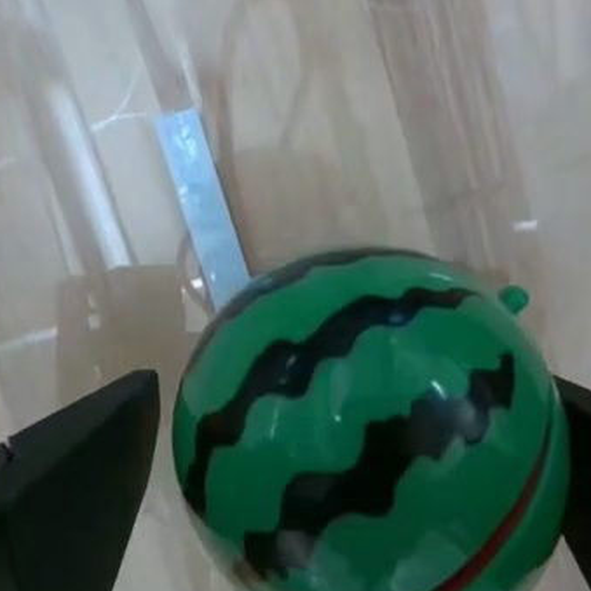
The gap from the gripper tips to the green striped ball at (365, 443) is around 4 centimetres.
